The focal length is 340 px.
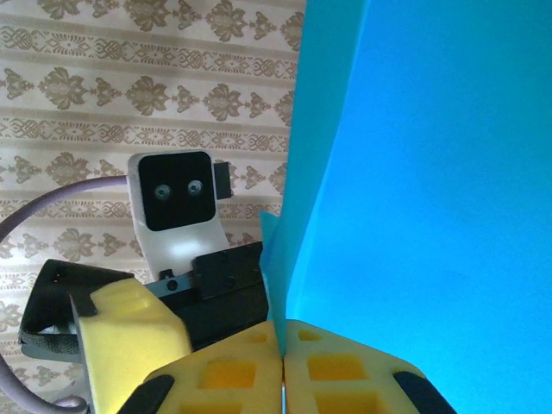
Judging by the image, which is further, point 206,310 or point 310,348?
point 206,310

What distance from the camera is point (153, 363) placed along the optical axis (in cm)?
11.2

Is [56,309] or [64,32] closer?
[56,309]

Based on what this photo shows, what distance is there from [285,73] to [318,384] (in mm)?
654

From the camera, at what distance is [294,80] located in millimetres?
655

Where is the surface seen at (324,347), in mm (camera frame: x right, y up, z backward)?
(10, -30, -73)

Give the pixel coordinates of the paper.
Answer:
(431, 172)

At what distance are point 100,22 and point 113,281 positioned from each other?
519 mm

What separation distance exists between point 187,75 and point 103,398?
23.39 inches

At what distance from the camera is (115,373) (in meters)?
0.109

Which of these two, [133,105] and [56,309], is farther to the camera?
[133,105]

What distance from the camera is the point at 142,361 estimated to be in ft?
0.367

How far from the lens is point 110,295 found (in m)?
0.134

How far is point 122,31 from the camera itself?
56.6cm

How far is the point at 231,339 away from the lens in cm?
7.7

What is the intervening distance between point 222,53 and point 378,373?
25.35 inches

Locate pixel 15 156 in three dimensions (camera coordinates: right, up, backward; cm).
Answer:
(-45.0, 8.6, -57.0)

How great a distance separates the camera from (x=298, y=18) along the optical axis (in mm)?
629
